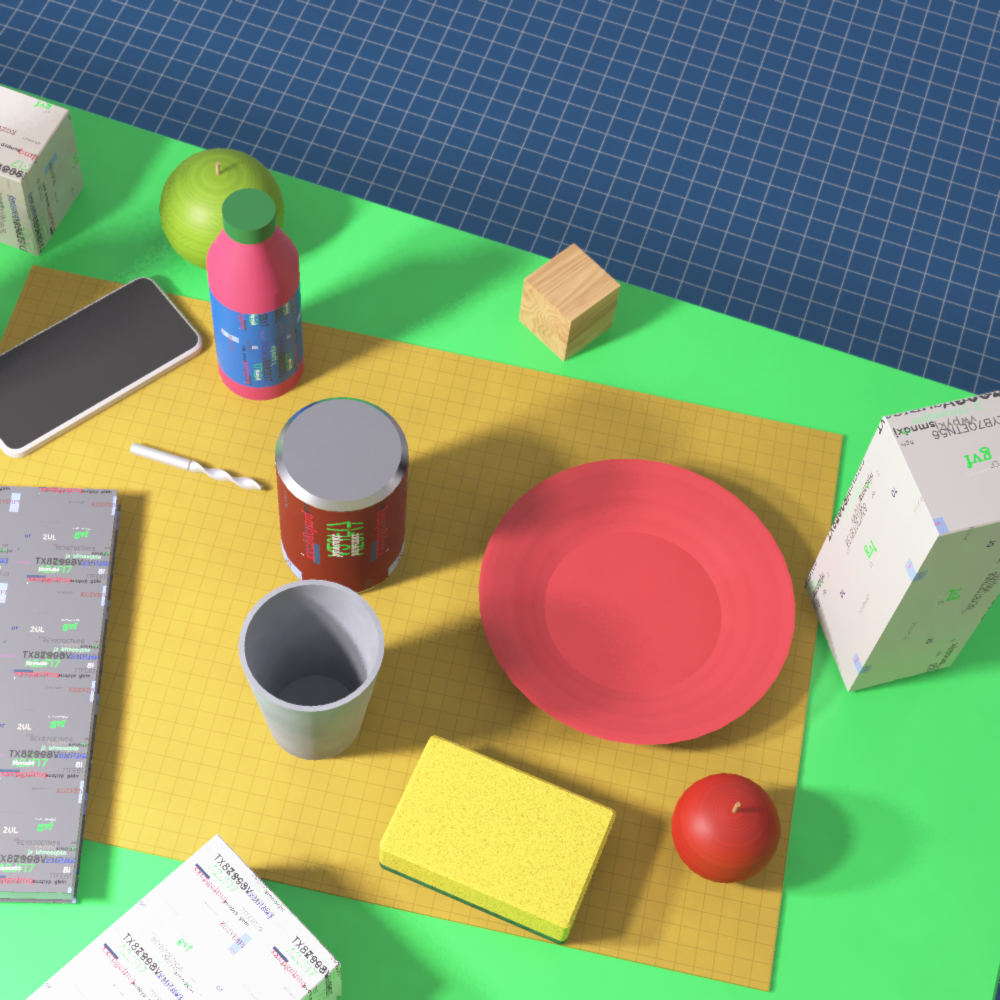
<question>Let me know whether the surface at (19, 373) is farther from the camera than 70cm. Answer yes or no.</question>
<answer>yes</answer>
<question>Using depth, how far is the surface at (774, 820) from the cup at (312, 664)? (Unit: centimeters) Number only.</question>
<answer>27.5</answer>
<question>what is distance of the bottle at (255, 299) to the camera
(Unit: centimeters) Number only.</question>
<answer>107.4</answer>
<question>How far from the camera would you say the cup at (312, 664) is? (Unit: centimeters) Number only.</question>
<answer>106.5</answer>
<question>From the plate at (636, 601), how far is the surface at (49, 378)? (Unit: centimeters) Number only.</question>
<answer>39.0</answer>
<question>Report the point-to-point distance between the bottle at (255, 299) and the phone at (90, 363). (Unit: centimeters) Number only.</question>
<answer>14.9</answer>
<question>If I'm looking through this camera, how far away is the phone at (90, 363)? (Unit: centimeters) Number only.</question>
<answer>116.4</answer>
